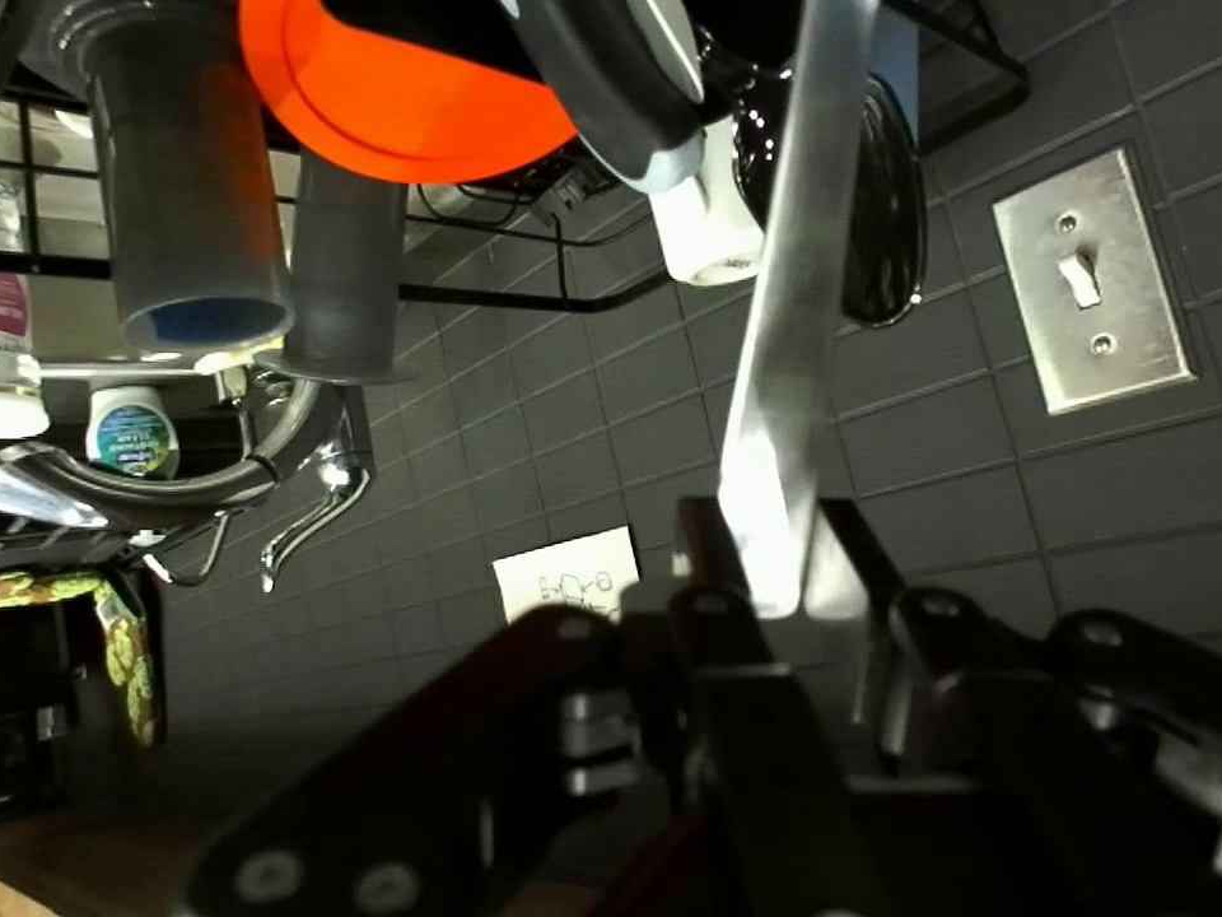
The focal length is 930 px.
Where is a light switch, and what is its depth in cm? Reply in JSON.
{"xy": [1078, 246], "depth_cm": 44.6}
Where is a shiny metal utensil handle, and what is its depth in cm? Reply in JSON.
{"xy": [784, 380], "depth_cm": 15.6}
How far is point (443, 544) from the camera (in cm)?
88.7
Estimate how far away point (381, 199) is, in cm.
47.6
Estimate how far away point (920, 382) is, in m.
0.513
